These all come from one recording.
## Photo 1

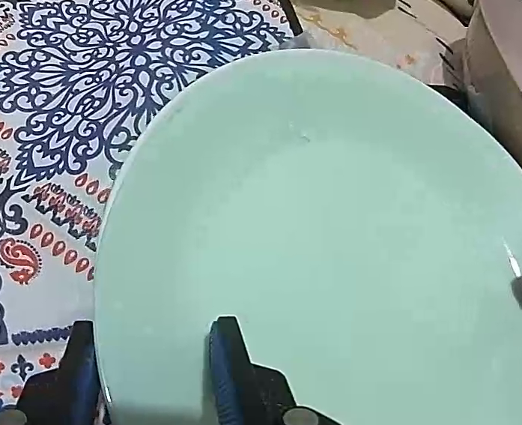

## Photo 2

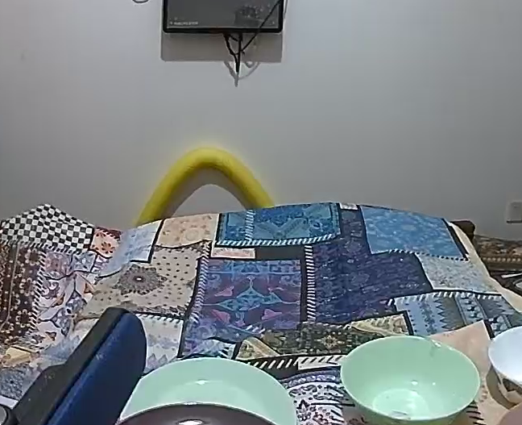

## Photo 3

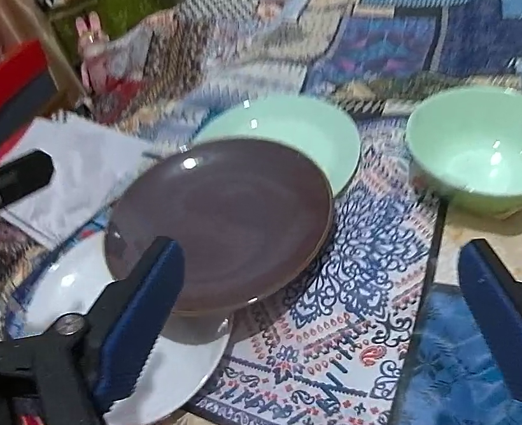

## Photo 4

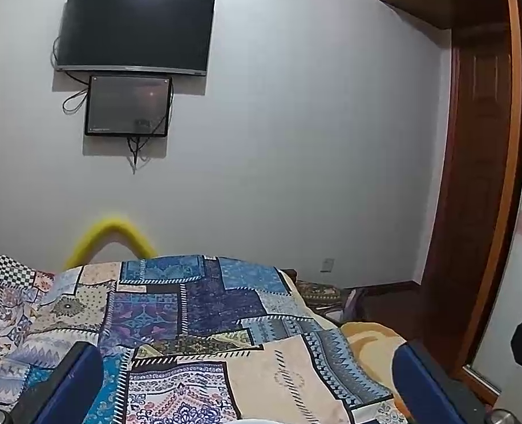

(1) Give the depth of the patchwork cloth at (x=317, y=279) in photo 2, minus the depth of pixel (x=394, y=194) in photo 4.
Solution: -53.5 in
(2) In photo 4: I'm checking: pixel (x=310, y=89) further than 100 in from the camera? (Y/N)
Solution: N
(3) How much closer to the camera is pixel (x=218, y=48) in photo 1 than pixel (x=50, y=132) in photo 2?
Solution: 57.9 in
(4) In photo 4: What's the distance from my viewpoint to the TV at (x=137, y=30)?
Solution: 55.9 in
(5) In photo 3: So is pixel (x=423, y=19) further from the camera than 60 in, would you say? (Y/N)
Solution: N
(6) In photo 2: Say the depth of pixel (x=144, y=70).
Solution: 63.6 in
